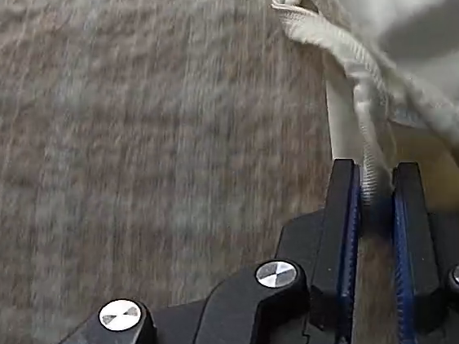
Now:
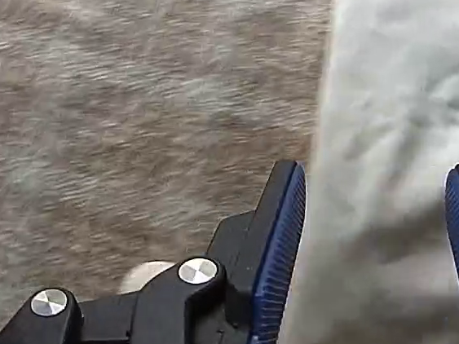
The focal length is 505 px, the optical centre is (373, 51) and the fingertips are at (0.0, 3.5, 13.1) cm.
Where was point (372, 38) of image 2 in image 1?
out of view
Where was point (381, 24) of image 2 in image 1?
out of view
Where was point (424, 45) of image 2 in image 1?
out of view
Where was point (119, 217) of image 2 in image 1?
[151, 109]
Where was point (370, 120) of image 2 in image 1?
out of view
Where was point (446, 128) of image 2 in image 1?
out of view
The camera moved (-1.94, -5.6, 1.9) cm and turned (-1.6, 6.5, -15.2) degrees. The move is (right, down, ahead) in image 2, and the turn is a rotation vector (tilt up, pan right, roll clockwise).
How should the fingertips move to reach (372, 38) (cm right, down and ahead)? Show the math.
Match in image 1: out of view, so can't triangulate
Estimated depth ≈ 18.7 cm
Right of the camera = (x - centre x) × depth / focal length = (372 - 373) × 18.7 / 505 = 0.0 cm
Down from the camera = (y - centre y) × depth / focal length = (38 - 51) × 18.7 / 505 = -0.5 cm
From the fingertips = (right, down, depth) - fingertips = (0.0, -0.5, 18.7) - (0.0, 3.5, 13.1) = (0.0, -4.0, 5.6) cm
Would closing now pinch that exact spot? no
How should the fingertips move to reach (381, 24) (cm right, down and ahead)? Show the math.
Match in image 1: out of view, so can't triangulate
Estimated depth ≈ 19.1 cm
Right of the camera = (x - centre x) × depth / focal length = (381 - 373) × 19.1 / 505 = 0.3 cm
Down from the camera = (y - centre y) × depth / focal length = (24 - 51) × 19.1 / 505 = -1.0 cm
From the fingertips = (right, down, depth) - fingertips = (0.3, -1.0, 19.1) - (0.0, 3.5, 13.1) = (0.3, -4.5, 6.0) cm
Would closing now pinch that exact spot? no
